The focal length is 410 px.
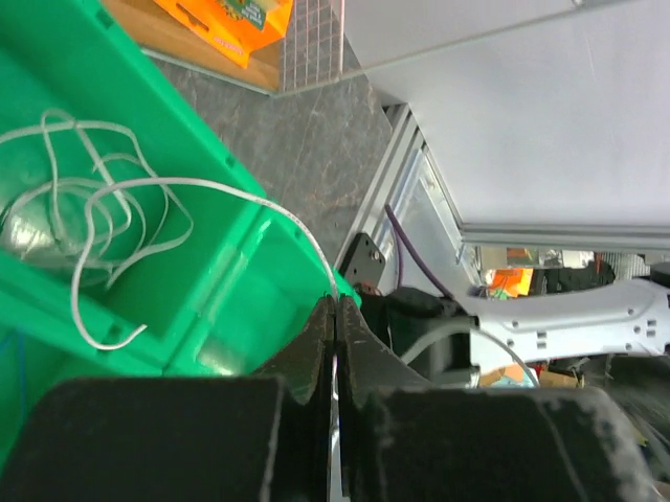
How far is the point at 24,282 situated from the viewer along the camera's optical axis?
0.535 feet

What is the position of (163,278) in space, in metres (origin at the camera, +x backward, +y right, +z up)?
(-0.246, -0.107, -0.016)

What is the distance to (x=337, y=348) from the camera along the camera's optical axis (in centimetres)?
9.8

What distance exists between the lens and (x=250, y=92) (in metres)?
0.351

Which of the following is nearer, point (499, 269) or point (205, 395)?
point (205, 395)

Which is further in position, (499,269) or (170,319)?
(499,269)

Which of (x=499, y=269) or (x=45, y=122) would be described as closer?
(x=45, y=122)

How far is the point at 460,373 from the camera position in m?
0.364

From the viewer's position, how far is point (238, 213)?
25.1cm

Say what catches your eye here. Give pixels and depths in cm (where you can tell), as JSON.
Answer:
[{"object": "white cable", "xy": [199, 182]}, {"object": "green bin", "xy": [188, 115], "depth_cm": 21.9}]

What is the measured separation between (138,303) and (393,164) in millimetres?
390

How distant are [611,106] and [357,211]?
31.1 cm

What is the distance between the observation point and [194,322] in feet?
0.742

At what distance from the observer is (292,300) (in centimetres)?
39.9

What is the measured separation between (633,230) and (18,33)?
72.8 cm

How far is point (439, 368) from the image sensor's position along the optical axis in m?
0.360

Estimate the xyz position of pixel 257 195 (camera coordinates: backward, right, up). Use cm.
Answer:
(-25.7, -5.3, 3.6)

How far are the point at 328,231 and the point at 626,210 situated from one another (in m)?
0.453
